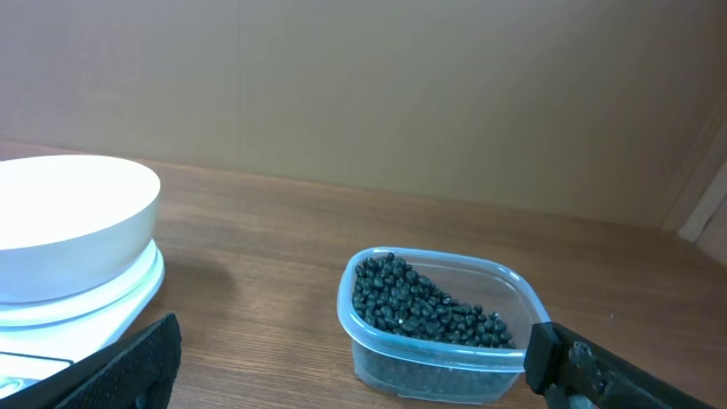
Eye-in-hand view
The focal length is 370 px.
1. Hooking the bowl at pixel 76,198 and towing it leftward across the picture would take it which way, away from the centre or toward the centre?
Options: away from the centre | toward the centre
away from the centre
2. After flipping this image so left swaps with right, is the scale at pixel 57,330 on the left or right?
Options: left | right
right
